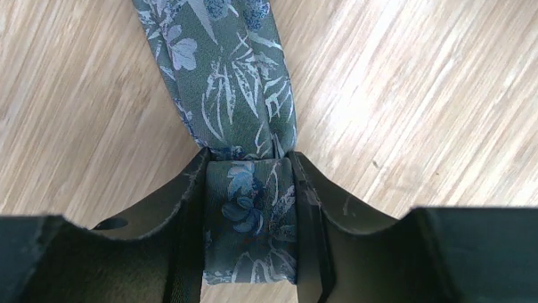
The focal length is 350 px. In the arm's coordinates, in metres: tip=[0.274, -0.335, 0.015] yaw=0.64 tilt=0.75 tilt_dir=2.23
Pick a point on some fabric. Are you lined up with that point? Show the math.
Fabric: pixel (204, 10)
Going straight down, the gripper lands at: (252, 155)
Gap right in the image: about -0.017 m
Gap up in the image: about 0.058 m
Image right, in the arm's axes = (cos(yaw), sin(yaw)) = (cos(0.64), sin(0.64)) = (0.802, 0.597)
Image up, in the arm's axes = (-sin(yaw), cos(yaw)) = (-0.597, 0.802)
Move = gap right * image right + gap up * image up = -0.017 * (0.802, 0.597) + 0.058 * (-0.597, 0.802) = (-0.048, 0.036) m
Target = tip + move = (0.274, -0.335) + (-0.048, 0.036) = (0.226, -0.299) m
Length of the move = sqrt((-0.048)^2 + 0.036^2) = 0.060 m
Lined up (within 0.02 m)? 0.060 >= 0.02, so no
